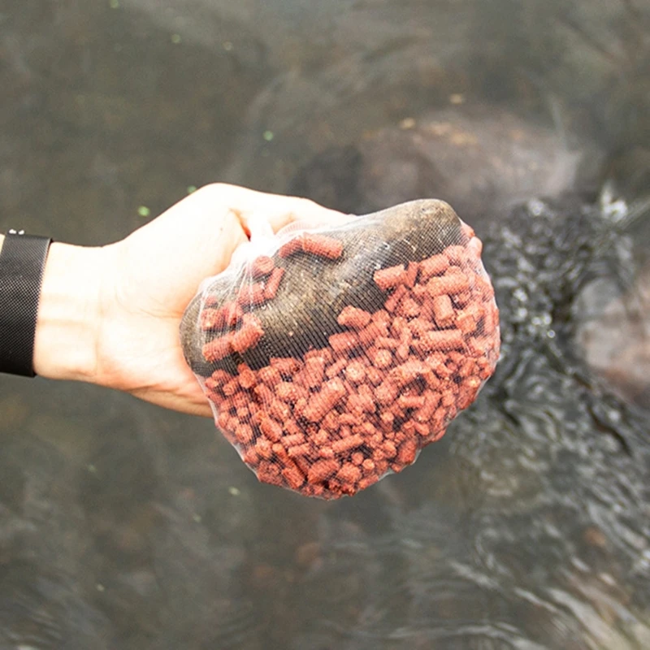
> Would the bait bag at (x=344, y=344) make it through a 7 inches-wide passage? Return a boolean.
true
